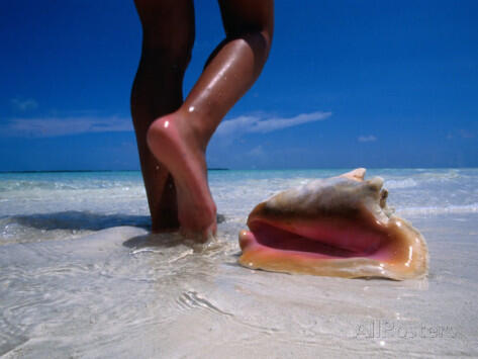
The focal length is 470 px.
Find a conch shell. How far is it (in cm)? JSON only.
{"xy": [333, 232], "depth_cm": 54.9}
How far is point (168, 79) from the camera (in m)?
0.758
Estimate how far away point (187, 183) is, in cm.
60.7
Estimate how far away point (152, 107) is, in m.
0.741
